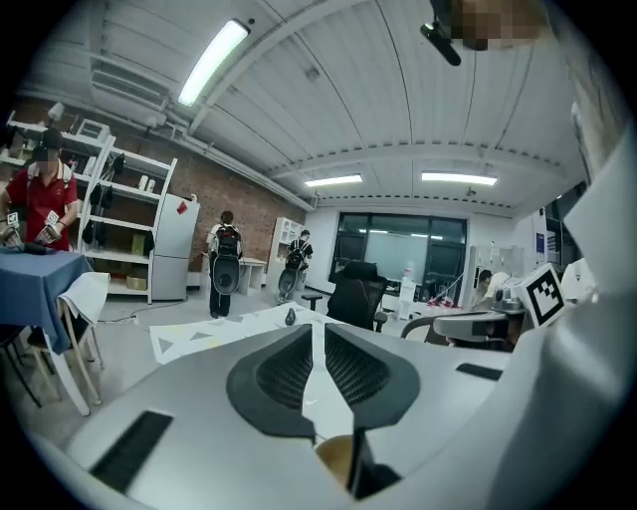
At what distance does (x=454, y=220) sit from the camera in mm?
3108

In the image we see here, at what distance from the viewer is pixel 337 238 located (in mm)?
4686

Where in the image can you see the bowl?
[337, 457]

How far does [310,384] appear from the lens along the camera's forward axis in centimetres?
29.7

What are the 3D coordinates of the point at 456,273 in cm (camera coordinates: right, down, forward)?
(351.1, 54.2, 296.3)

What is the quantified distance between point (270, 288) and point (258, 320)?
10.864ft

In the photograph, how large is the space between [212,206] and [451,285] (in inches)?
222.40

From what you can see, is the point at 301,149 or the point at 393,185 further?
the point at 393,185

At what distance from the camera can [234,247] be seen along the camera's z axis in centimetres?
170.4

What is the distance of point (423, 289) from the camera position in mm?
3325

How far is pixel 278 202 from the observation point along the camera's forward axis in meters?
3.94

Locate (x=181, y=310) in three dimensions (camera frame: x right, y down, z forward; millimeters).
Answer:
(-1882, 814, 1594)

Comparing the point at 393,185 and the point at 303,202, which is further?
the point at 303,202

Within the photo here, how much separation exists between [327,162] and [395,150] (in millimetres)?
1169

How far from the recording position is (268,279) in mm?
3770

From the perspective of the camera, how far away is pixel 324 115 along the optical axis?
5.284 feet

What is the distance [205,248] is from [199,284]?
716mm
